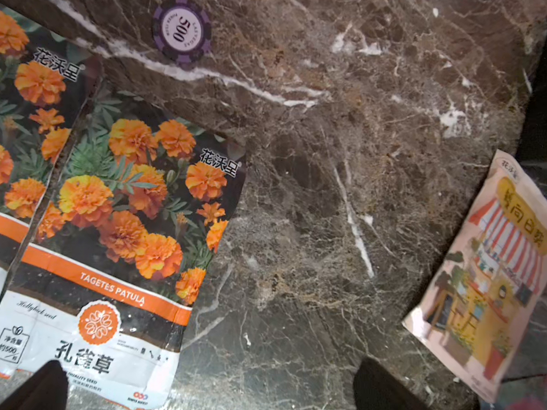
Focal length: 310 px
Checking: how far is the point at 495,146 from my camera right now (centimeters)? It's roughly 31.4cm from the lens.
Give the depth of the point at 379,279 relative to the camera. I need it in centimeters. Roughly 26.0cm from the viewpoint.
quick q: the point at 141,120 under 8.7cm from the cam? No
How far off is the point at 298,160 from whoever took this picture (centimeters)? Depth: 23.2cm.
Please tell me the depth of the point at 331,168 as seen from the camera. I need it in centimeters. Looks like 24.4cm.
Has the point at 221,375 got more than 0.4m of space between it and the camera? No
